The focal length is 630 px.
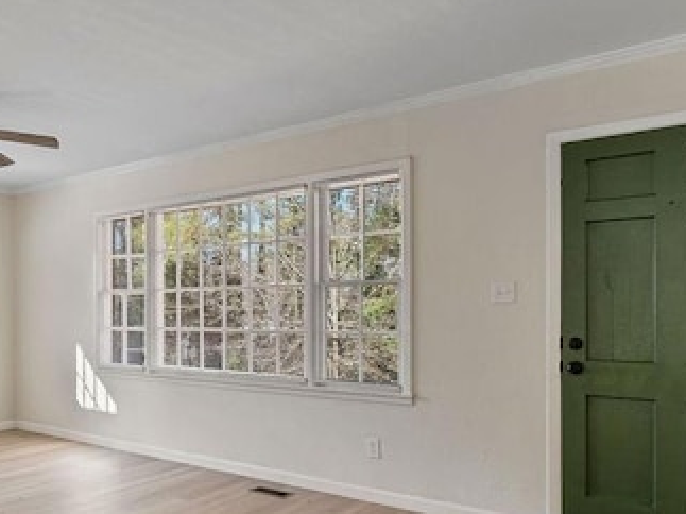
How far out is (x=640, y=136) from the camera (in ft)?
11.9

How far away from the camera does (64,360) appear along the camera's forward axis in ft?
19.0

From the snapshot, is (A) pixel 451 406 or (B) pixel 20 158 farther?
(B) pixel 20 158

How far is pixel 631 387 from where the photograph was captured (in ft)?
11.6

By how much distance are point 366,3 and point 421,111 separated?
53.6 inches

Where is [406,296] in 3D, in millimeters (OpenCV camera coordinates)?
(377, 264, 4153)

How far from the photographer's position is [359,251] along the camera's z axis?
14.6ft

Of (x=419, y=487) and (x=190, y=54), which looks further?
(x=419, y=487)

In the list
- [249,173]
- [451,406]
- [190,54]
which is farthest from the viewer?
[249,173]

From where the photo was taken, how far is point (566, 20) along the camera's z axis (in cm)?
329

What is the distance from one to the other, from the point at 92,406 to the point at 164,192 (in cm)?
215

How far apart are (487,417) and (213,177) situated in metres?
2.72

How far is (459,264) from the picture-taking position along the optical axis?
4.03 m

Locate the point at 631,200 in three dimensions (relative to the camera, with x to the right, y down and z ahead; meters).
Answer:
(1.43, -0.26, 3.62)

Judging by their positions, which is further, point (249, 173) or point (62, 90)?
point (249, 173)

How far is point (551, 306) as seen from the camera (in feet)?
12.3

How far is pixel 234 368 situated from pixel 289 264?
0.96 m

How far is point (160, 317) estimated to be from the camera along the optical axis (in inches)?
209

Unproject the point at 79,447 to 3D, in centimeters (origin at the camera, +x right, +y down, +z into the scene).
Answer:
(-243, 176, 537)

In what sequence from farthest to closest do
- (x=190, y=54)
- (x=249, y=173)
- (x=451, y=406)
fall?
1. (x=249, y=173)
2. (x=451, y=406)
3. (x=190, y=54)

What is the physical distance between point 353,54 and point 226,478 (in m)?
3.04

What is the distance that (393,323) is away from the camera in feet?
14.0

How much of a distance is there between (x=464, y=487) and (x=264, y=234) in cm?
226
